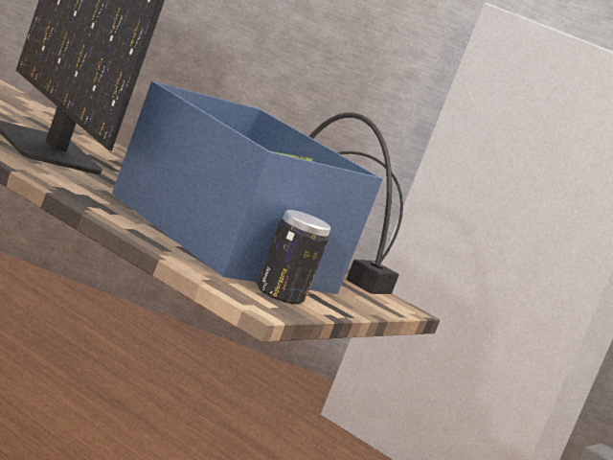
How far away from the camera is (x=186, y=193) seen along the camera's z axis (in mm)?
2386

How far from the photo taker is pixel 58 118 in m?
2.697

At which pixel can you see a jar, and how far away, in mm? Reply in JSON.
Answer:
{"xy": [293, 257], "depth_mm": 2247}

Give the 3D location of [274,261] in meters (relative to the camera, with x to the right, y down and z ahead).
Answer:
(-0.052, 0.050, 2.260)

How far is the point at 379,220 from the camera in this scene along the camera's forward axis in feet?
15.673

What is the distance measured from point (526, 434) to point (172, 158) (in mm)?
2001

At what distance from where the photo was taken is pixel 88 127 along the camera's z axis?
8.382ft

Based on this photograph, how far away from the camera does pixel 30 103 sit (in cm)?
309.3

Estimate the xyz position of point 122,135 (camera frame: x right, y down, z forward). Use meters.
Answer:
(-0.633, -0.324, 4.792)

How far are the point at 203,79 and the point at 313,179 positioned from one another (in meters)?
2.483

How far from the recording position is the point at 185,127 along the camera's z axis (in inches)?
95.08

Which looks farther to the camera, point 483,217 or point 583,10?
point 583,10

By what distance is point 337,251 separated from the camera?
241.2cm

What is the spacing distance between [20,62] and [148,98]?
499 millimetres

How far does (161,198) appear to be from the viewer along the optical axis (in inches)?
95.98

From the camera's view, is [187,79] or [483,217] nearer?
[483,217]

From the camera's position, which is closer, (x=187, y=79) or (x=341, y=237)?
(x=341, y=237)

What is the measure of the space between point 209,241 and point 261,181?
14.9 centimetres
